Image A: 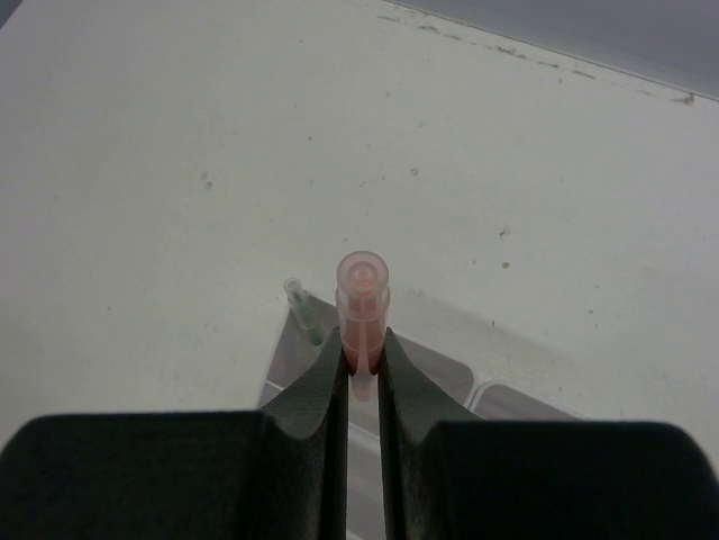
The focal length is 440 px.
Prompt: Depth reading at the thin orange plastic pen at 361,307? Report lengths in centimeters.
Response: 11.4 cm

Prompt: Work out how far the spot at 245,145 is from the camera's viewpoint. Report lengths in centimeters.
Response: 39.4 cm

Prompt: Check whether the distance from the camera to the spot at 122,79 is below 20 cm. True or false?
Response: false

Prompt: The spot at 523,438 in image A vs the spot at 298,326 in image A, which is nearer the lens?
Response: the spot at 523,438 in image A

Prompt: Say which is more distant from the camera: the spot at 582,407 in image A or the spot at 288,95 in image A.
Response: the spot at 288,95 in image A

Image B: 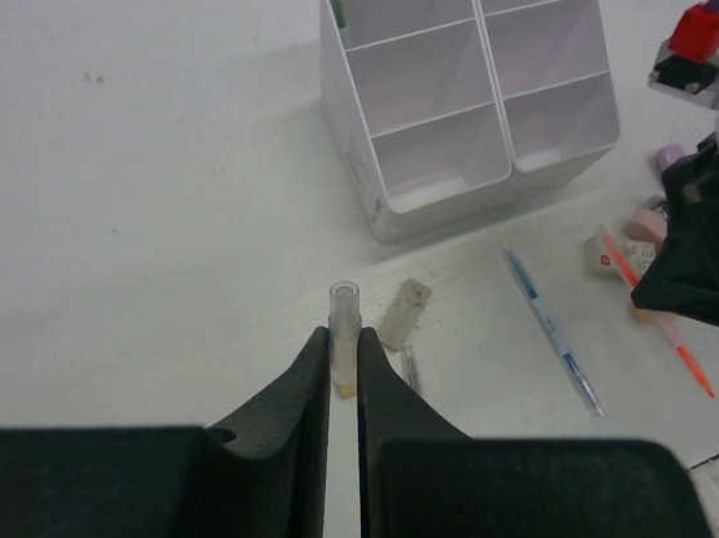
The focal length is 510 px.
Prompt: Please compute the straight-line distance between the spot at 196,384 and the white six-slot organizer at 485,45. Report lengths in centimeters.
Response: 30.2 cm

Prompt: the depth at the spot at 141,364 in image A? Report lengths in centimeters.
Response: 34.7 cm

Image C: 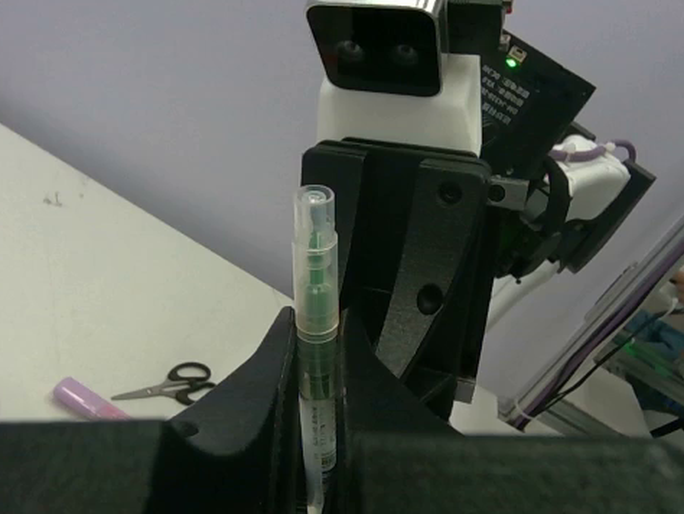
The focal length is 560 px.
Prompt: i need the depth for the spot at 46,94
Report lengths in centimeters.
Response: 85.3 cm

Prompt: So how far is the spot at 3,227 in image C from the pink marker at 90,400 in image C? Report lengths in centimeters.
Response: 28.1 cm

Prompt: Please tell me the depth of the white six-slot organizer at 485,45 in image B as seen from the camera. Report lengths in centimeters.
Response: 33.2 cm

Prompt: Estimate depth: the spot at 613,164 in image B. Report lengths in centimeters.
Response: 44.4 cm

